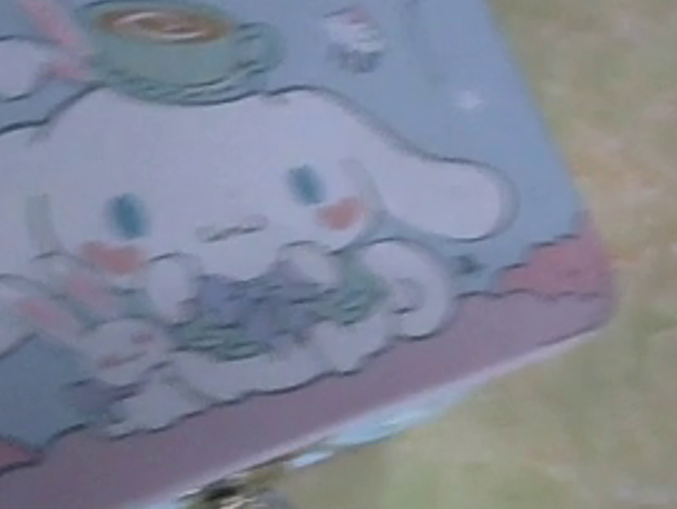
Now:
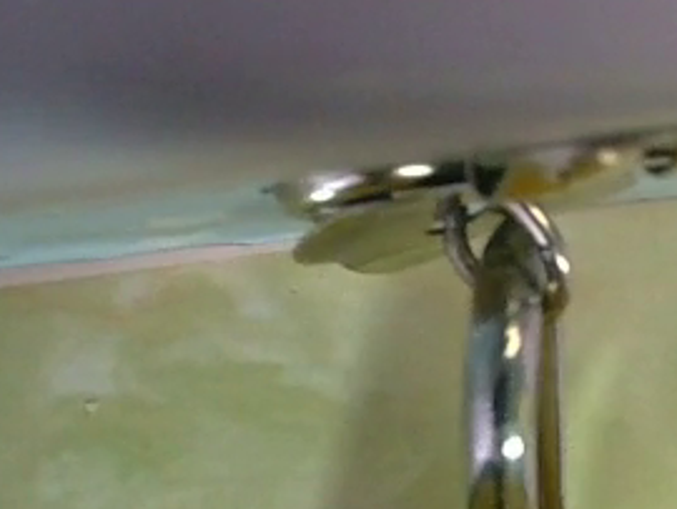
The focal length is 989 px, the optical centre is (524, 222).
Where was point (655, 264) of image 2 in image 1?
[370, 476]
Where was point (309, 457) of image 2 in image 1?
out of view
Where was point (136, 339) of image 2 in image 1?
out of view
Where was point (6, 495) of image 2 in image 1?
out of view
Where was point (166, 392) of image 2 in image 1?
out of view
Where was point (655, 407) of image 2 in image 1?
out of view
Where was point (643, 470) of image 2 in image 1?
out of view
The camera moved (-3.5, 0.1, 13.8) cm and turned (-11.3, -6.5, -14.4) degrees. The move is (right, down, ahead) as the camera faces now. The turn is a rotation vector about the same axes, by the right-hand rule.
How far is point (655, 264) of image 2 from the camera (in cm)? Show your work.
Same point in image 1: (370, 476)
Lens distortion: small
With the camera's turn undone = (370, 476) rotated by (11.3, 6.5, 14.4) degrees = (453, 245)
Parallax in x = 453 - 655 = -202 px
Pixels from centre = 453 - 524 = -71 px
Depth = (focal length · move right - pixels from centre · move ahead) / parallax = (989 · (-3.5) - (-71) · 13.8) / (-202) = (-3461.5 - (-979.8)) / (-202) = -2481.7 / (-202) = 12.3 cm
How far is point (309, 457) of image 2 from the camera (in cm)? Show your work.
Same point in image 1: out of view, so can't triangulate
Estimated depth ≈ 9.6 cm
